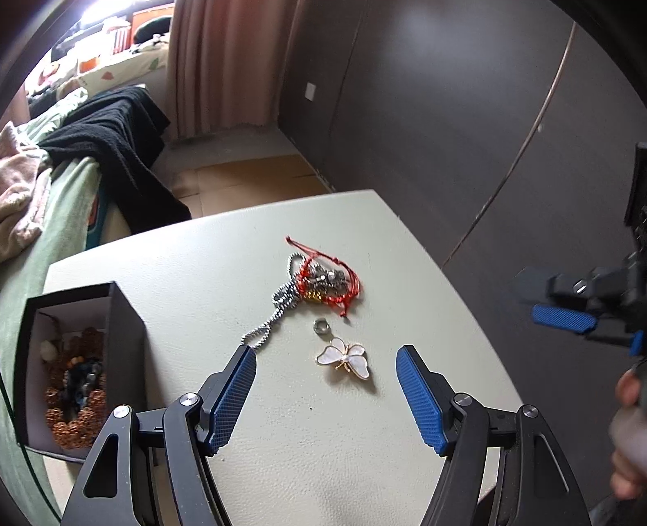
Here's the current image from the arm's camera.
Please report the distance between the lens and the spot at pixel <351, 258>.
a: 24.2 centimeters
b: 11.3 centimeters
a: 24.2 centimeters
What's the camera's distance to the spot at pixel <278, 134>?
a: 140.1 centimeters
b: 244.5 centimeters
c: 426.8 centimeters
a: 140.1 centimeters
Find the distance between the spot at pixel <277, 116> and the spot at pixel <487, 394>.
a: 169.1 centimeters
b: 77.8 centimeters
a: 169.1 centimeters
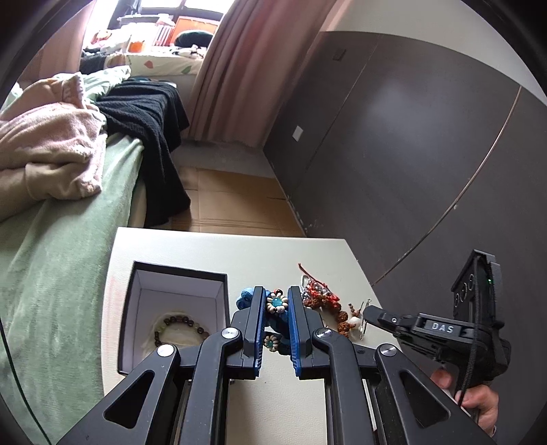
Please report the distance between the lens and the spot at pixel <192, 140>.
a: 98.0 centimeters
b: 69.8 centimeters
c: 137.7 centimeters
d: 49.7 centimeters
c: 137.7 centimeters
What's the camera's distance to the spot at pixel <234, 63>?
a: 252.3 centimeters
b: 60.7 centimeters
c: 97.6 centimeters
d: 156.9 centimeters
c: 97.6 centimeters
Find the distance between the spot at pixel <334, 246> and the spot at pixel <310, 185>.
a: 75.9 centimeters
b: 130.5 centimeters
a: 75.9 centimeters
